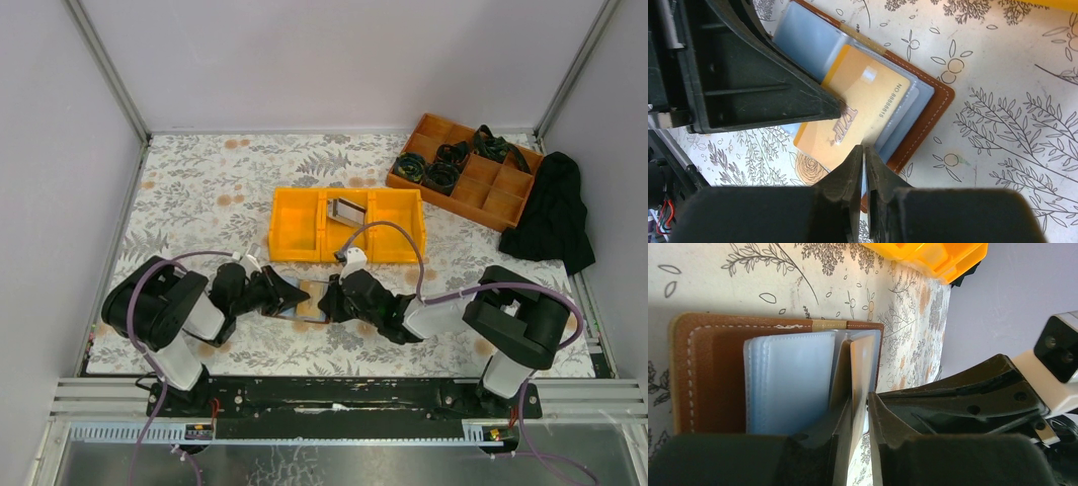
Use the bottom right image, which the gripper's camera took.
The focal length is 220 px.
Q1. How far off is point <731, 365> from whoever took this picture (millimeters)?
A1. I'd say 72 millimeters.

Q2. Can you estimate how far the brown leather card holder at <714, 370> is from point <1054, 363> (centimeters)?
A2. The distance is about 22.2 centimeters.

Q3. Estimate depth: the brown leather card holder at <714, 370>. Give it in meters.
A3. 0.067 meters from the camera.

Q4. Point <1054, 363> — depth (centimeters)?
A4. Roughly 16.9 centimeters.

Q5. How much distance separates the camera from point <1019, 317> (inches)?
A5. I'd say 26.2 inches.

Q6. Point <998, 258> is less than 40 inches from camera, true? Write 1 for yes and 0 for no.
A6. 1

